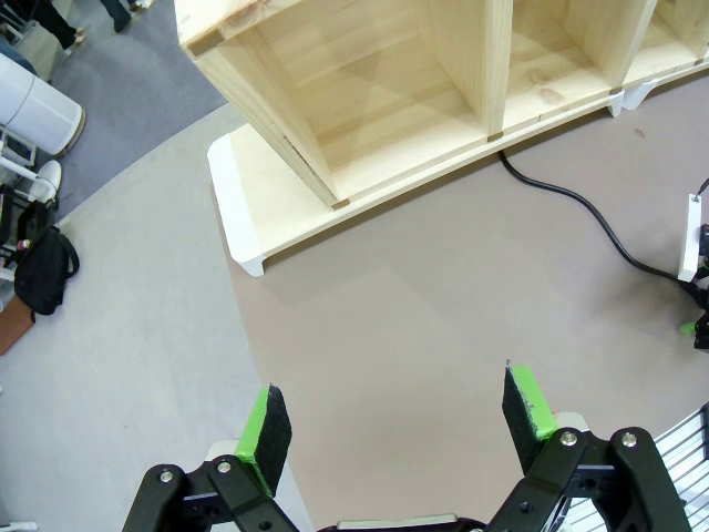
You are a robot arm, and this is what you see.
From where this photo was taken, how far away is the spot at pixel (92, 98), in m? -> ~1.925 metres
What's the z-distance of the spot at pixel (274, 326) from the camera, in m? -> ~0.499 metres
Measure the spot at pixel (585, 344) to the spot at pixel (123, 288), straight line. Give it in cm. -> ~171.6 centimetres
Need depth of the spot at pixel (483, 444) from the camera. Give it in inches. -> ~16.2 inches
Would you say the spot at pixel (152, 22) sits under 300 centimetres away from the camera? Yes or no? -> Yes
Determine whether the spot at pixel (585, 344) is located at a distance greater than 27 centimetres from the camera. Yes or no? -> Yes
